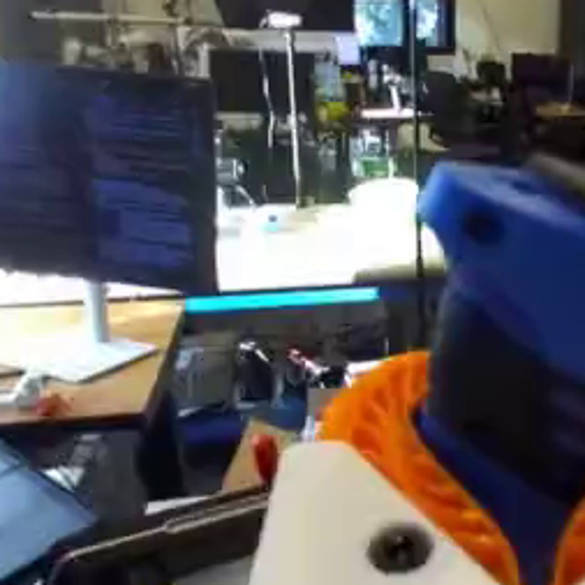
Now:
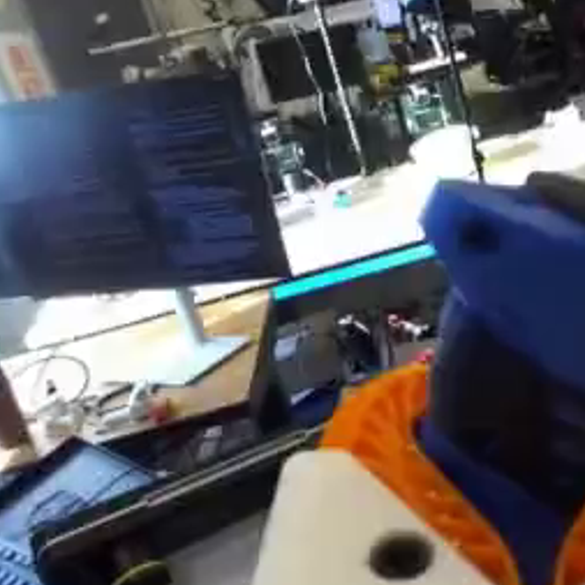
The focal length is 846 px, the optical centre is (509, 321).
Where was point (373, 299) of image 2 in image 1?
[282, 331]
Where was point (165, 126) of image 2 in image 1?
[124, 119]
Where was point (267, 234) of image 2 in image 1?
[201, 247]
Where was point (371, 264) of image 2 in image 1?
[286, 297]
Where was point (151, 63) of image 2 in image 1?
[96, 42]
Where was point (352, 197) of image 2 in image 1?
[282, 225]
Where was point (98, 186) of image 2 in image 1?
[37, 162]
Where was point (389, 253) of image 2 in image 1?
[307, 290]
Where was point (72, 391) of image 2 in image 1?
out of view
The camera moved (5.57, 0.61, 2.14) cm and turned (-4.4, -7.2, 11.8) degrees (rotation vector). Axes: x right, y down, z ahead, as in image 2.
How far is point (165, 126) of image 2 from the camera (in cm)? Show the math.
Match in image 1: (124, 119)
Lens distortion: small
Corrected for the turn = (124, 119) rotated by (4.4, 7.2, -11.8) degrees = (202, 132)
Parallax in x = 202 - 165 = 37 px
Pixels from centre = 202 - 509 = -307 px
Depth = (focal length · move right - pixels from centre · move ahead) / parallax = (846 · 5.57 - (-307) · 2.14) / 37 = (4712.22 - (-656.98)) / 37 = 5369.2 / 37 = 145.1 cm
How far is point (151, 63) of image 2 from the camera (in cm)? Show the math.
Match in image 1: (96, 42)
Lens distortion: small
Corrected for the turn = (96, 42) rotated by (4.4, 7.2, -11.8) degrees = (160, 64)
Parallax in x = 160 - 151 = 9 px, too small to triangulate
Depth by eye ≈ 500.8 cm
